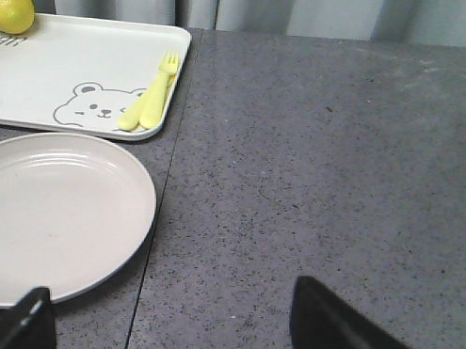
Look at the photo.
Query: Need depth of the plate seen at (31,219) from the camera. Use cm.
Result: 41.2 centimeters.
Query: Do I correct left or right to get aligned with the plate?
Result: Left.
